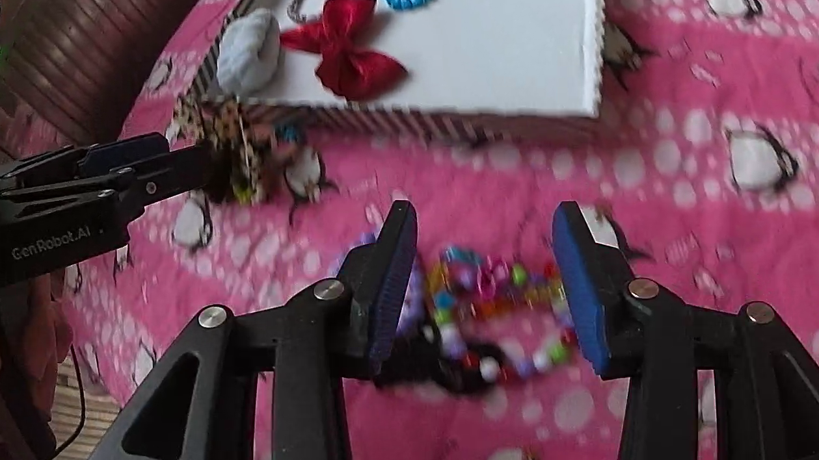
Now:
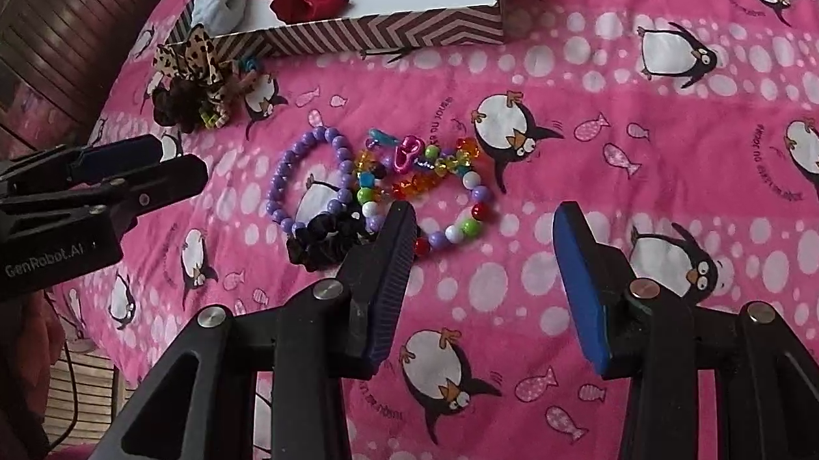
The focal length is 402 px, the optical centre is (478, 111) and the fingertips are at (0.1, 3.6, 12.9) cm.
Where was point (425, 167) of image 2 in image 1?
[514, 295]
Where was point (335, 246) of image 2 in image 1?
[410, 368]
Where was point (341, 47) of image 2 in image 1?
[401, 129]
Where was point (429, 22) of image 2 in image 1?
[512, 121]
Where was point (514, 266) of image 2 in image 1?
[601, 391]
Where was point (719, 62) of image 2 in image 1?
[800, 171]
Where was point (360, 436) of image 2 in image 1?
out of view
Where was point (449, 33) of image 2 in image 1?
[533, 131]
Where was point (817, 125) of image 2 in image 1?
out of view
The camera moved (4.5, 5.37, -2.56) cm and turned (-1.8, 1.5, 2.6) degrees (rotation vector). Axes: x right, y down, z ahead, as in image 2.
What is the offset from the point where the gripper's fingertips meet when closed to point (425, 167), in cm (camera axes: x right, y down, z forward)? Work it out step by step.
Same point in image 1: (514, 295)
Lens distortion: too large to triangulate
Estimated depth: about 21.1 cm
Right of the camera = (x - centre x) * depth / focal length = (425 - 478) * 21.1 / 402 = -2.8 cm
Down from the camera = (y - centre y) * depth / focal length = (167 - 111) * 21.1 / 402 = 2.9 cm
Offset = (right, down, depth) - fingertips = (-2.8, 2.9, 21.1) - (0.1, 3.6, 12.9) = (-2.9, -0.7, 8.2) cm
If I closed now, would that point be between the fingertips? no
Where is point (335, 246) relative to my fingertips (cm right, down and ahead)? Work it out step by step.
Same point in image 1: (410, 368)
Lens distortion: too large to triangulate
Estimated depth: about 20.0 cm
Right of the camera: about -7.7 cm
Down from the camera: about 7.4 cm
Offset = (right, down, depth) - fingertips = (-7.7, 7.4, 20.0) - (0.1, 3.6, 12.9) = (-7.8, 3.8, 7.1) cm
If I closed now, would that point be between the fingertips? no
